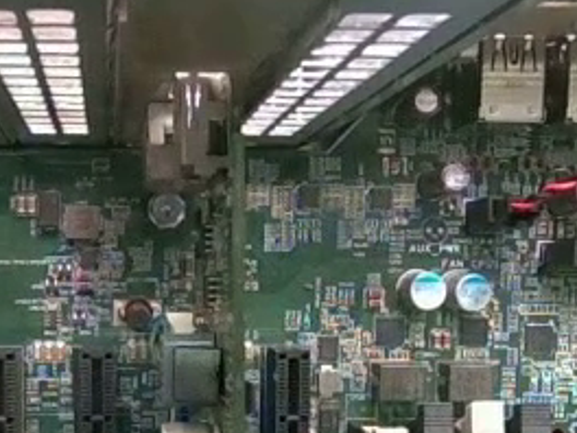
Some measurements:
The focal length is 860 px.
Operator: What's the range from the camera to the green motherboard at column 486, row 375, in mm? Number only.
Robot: 193
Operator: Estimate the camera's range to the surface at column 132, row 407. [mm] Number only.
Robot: 182
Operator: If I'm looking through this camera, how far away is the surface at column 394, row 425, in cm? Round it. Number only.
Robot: 19
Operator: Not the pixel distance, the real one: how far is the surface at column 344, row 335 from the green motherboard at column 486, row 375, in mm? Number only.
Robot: 31
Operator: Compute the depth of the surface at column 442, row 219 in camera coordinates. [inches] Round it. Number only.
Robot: 8
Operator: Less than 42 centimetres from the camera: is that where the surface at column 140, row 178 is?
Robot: yes
